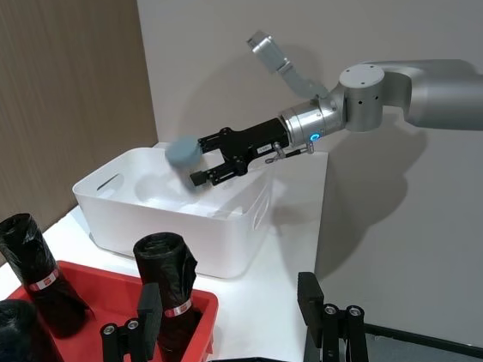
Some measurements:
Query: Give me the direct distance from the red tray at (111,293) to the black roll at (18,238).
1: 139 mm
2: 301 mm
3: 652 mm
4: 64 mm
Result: 1: 139 mm
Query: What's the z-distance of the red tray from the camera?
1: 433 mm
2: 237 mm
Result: 1: 433 mm
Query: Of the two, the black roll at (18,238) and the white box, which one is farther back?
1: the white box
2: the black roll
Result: 1: the white box
